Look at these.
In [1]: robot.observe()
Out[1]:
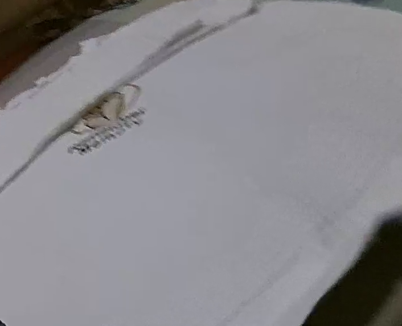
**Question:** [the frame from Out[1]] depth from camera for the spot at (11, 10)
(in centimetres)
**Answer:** 79.1 cm

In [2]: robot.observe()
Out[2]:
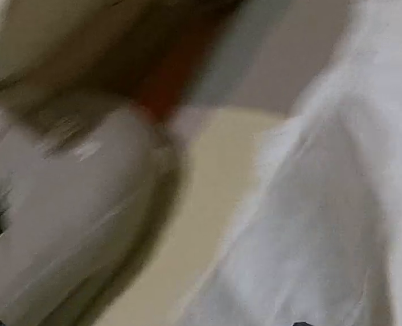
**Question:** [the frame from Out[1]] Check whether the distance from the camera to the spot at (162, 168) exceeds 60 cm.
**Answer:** no

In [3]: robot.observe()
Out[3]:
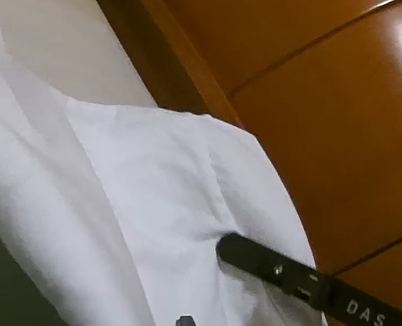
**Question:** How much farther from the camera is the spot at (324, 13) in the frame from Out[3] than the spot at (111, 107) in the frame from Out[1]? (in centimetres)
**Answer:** 13.4 cm

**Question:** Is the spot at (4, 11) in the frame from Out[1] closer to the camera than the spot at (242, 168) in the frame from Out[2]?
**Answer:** no

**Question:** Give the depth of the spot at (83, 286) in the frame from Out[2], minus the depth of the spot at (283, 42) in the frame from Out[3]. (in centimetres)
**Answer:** -20.0 cm

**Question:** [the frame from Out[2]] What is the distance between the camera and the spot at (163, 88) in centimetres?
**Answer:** 50.6 cm

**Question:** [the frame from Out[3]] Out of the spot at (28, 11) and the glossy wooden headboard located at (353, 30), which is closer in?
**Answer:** the spot at (28, 11)

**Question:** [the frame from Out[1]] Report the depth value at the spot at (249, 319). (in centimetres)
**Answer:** 16.6 cm

